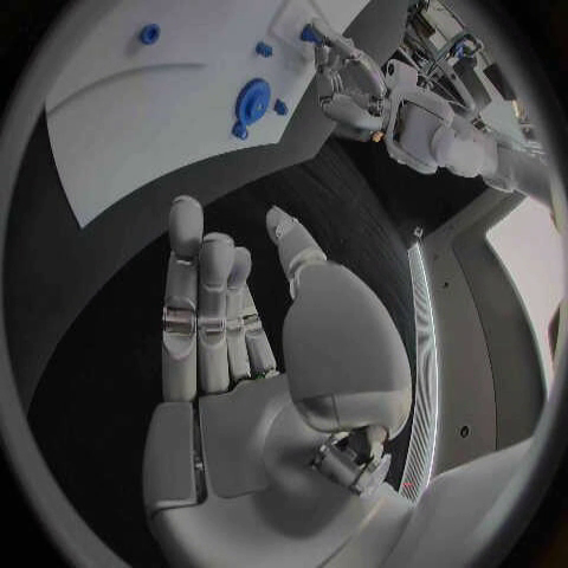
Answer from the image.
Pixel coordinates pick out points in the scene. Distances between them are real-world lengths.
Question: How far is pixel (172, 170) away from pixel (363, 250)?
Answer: 5.2 ft

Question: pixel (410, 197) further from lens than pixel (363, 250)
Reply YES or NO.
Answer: YES

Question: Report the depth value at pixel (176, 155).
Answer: 0.5 ft

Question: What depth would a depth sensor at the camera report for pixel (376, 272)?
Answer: 4.7 ft

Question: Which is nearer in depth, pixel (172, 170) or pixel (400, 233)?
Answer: pixel (172, 170)

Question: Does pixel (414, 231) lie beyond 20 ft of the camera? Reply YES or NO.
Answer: NO

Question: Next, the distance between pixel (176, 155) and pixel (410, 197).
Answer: 10.2 ft

